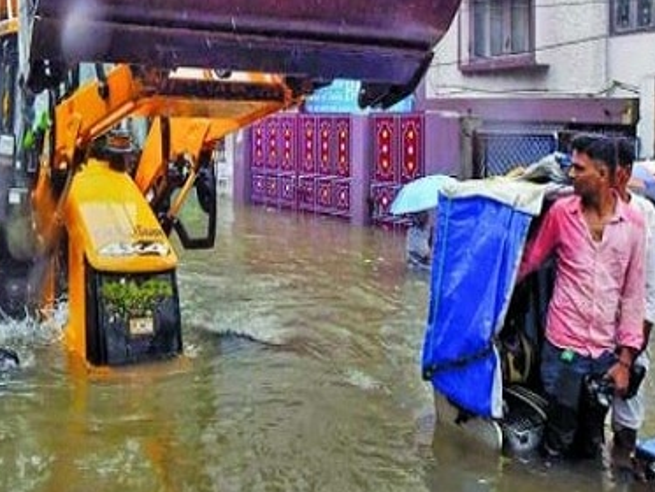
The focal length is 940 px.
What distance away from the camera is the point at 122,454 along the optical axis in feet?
16.3

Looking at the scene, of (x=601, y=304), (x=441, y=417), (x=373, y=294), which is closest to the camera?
(x=601, y=304)

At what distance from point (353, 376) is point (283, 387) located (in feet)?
2.13

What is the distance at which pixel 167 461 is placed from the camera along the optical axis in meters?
4.91

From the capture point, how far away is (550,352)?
15.6 feet

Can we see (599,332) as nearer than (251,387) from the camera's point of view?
Yes

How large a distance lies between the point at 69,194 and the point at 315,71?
2.45m

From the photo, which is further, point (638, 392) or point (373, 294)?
point (373, 294)

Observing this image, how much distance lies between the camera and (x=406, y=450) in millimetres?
5227

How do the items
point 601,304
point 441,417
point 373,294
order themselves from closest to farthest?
point 601,304 < point 441,417 < point 373,294

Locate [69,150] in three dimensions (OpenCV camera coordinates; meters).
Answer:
(-1.69, -0.62, 6.03)

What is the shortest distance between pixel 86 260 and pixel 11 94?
1.85 metres

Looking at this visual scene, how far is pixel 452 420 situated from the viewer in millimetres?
5386

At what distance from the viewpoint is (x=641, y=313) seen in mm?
4603

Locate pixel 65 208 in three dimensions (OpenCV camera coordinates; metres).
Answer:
(-1.79, -0.25, 6.31)

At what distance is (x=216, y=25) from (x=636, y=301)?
2334mm

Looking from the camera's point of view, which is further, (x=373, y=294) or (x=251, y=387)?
(x=373, y=294)

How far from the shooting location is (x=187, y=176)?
6.94 meters

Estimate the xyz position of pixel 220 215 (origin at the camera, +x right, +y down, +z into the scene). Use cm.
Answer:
(-211, -60, 1845)

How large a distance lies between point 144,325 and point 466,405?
2.17m

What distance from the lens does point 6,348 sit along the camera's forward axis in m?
6.73

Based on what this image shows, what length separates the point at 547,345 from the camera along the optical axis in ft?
15.7

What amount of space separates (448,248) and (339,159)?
12.3m
